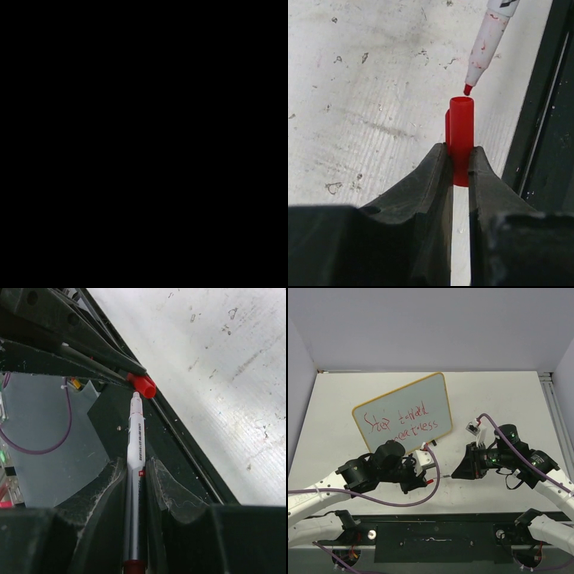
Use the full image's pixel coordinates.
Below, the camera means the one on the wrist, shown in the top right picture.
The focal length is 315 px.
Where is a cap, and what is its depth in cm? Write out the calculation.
Location: (460, 134)
Opposite edges: (460, 96), (460, 186)
Apparent size = 186 − 96 = 90 px
Physical size ≈ 4.0 cm
Distance = focal length × physical size ÷ apparent size = 315 × 4.0 ÷ 90 = 14.0 cm
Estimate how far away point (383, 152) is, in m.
0.291
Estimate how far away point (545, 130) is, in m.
0.312
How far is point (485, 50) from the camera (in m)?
0.115
